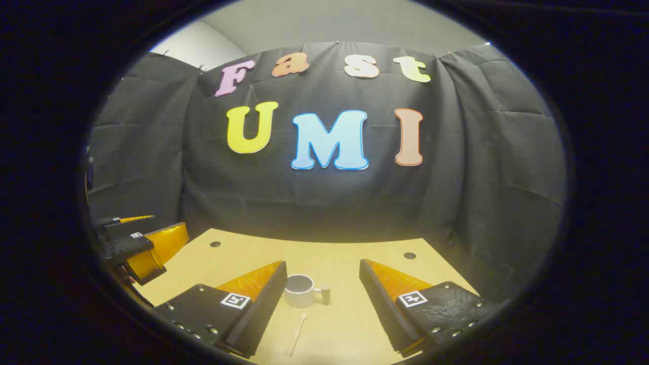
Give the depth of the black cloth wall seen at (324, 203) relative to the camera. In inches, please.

approximately 29.8in

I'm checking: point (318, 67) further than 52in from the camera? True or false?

false

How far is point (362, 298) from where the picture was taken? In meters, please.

approximately 0.363m

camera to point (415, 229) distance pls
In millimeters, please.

approximately 790mm

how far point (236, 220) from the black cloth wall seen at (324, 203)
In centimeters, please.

approximately 51.3cm

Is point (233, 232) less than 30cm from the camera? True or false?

false

